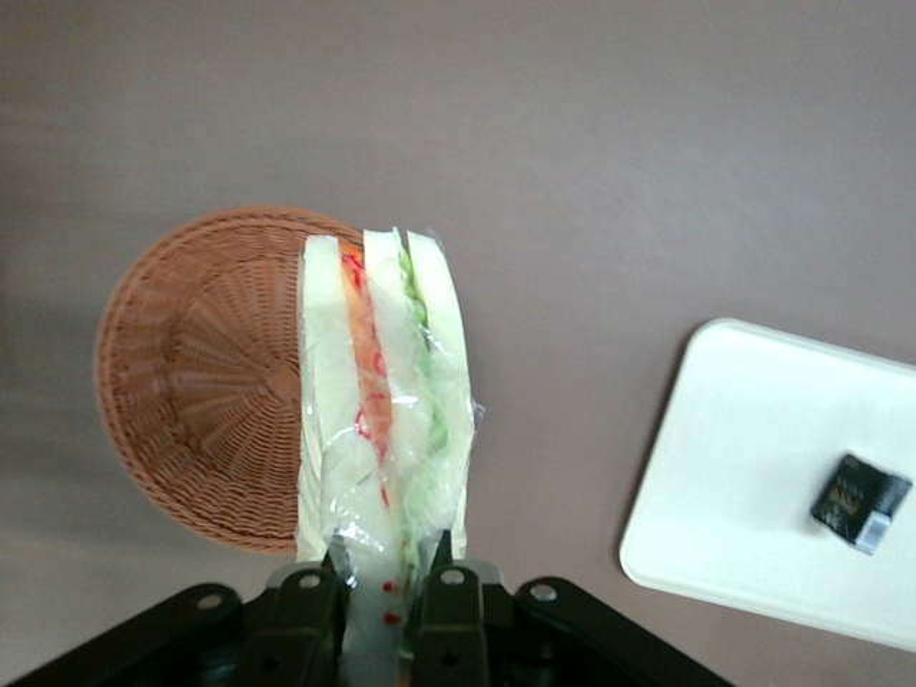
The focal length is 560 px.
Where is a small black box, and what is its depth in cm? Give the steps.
Pixel: (860, 503)
Edge pixels: (839, 535), (879, 468)
Apparent size = sqrt((879 - 839)^2 + (535 - 468)^2) = 78 px
Physical size ≈ 6.9 cm
Depth = focal length * physical size / apparent size = 560 * 6.9 / 78 = 49.5 cm
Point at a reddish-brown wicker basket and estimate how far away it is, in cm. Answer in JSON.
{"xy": [201, 379], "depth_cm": 49.6}
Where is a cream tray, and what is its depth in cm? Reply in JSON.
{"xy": [744, 458], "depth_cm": 51.7}
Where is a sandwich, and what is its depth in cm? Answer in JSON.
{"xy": [378, 387], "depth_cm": 14.7}
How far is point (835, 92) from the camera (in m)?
0.463
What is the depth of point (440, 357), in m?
0.155
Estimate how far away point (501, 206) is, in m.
0.481
